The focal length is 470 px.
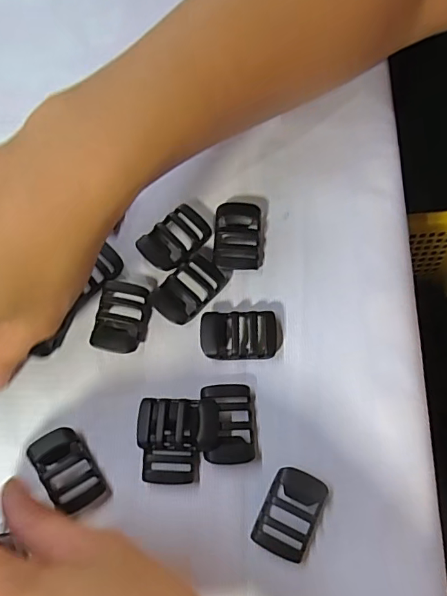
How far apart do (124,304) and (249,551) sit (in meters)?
0.135

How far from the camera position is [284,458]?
216 millimetres

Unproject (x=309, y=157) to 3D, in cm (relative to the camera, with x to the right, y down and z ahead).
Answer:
(4.9, -8.0, 28.8)

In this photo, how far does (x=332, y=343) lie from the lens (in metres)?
0.239

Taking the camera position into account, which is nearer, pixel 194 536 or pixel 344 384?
pixel 194 536

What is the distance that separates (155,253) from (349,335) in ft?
0.360

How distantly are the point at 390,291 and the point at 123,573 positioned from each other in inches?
7.28

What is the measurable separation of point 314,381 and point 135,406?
9.1 cm

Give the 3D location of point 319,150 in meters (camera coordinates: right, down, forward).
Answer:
(0.055, -0.084, 0.290)

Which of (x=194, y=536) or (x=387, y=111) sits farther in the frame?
(x=387, y=111)

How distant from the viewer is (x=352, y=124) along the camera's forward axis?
295 mm

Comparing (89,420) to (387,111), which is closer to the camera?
(89,420)

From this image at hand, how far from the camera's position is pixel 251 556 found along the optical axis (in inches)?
7.81

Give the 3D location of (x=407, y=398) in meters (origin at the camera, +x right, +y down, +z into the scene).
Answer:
(0.091, 0.051, 0.232)

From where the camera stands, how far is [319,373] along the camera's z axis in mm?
234

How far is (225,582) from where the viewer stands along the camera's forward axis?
193 millimetres

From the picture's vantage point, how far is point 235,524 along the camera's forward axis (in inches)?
8.05

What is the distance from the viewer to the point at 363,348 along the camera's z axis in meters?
0.237

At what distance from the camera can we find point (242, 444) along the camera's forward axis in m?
0.212

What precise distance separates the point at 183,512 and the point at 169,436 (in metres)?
0.036

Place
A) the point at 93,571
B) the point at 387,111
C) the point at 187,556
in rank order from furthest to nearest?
the point at 387,111
the point at 187,556
the point at 93,571

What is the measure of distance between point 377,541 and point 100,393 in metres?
0.149

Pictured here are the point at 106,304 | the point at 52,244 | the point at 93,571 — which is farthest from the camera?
the point at 106,304
